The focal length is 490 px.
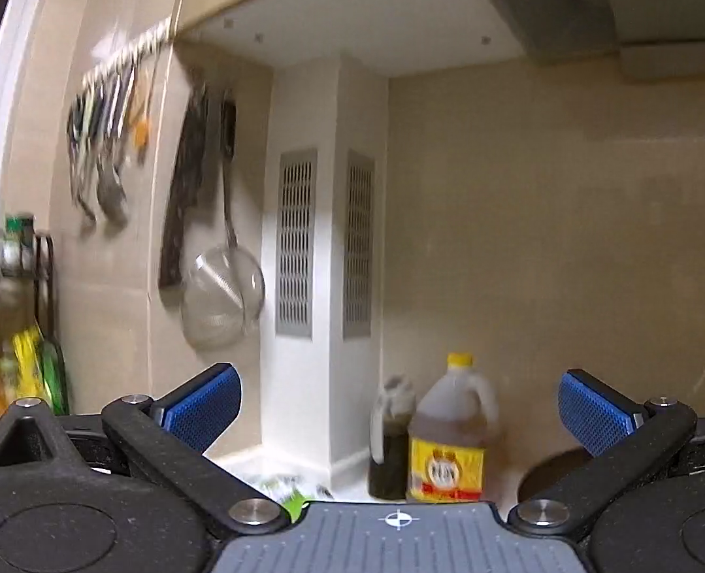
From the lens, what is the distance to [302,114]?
0.81 m

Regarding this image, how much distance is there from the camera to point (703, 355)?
1.888 ft

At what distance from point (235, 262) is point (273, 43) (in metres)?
0.36

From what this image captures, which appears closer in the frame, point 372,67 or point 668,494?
point 668,494

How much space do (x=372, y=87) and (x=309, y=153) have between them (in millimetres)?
188

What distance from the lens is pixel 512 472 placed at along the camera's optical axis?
708mm

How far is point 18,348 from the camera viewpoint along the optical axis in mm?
712

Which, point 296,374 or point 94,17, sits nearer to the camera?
point 296,374

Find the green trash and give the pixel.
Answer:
(295, 505)

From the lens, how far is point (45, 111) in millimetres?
922

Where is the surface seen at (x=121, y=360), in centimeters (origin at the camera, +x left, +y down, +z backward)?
(35.2, 11.4, -68.1)

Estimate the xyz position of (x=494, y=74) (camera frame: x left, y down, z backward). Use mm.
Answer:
(-243, -370, -775)

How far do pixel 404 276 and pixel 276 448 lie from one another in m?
0.37

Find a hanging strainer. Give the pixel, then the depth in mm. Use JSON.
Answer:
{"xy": [223, 302], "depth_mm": 700}

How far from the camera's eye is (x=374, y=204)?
86.2 cm

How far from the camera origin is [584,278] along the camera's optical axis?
0.68 metres

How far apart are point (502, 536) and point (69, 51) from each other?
1293 millimetres

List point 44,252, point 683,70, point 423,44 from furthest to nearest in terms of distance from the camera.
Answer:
1. point 44,252
2. point 423,44
3. point 683,70

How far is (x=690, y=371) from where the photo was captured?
0.58 meters

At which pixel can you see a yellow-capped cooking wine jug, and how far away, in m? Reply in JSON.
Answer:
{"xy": [451, 440], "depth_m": 0.662}
